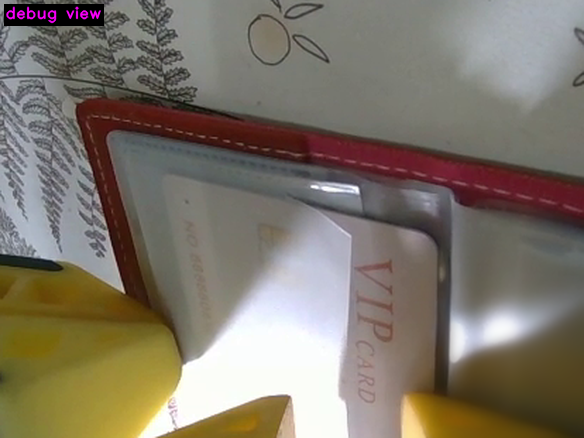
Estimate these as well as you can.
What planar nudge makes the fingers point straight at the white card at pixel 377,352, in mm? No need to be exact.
The move is 4 millimeters right and 12 millimeters up.
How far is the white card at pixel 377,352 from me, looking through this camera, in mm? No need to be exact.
Roughly 92 millimeters from the viewpoint.
